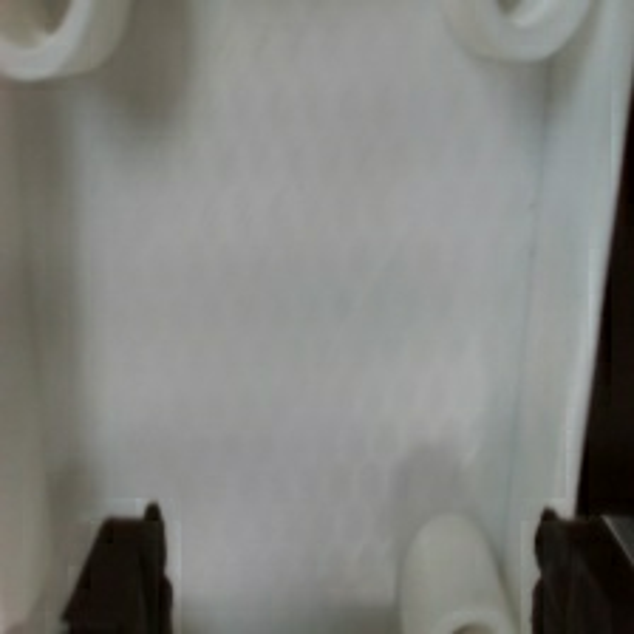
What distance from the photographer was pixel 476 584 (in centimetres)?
13.4

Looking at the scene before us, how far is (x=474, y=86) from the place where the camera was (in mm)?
129

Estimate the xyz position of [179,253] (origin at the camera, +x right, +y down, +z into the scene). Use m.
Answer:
(-0.043, -0.010, 0.135)

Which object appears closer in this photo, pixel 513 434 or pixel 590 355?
pixel 590 355

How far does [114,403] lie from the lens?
142 millimetres

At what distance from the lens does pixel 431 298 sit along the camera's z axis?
13.9cm

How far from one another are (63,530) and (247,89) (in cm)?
10.2

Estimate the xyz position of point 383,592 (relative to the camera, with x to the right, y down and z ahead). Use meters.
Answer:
(0.022, 0.055, 0.156)

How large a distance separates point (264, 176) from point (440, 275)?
0.184ft

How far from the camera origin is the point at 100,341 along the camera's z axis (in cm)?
13.9

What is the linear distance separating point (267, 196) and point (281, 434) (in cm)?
4.4

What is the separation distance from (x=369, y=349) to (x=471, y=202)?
0.040m

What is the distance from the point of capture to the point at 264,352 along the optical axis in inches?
5.54

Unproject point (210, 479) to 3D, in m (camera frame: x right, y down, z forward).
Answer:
(-0.036, 0.031, 0.148)

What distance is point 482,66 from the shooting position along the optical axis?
0.128 metres

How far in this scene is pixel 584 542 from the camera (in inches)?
2.95

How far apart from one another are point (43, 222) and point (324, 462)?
0.309 ft

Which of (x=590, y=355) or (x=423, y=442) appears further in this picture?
(x=423, y=442)

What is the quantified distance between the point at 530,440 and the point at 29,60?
152 mm

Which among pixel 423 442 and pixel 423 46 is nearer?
pixel 423 46

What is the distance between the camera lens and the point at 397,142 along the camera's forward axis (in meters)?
0.131
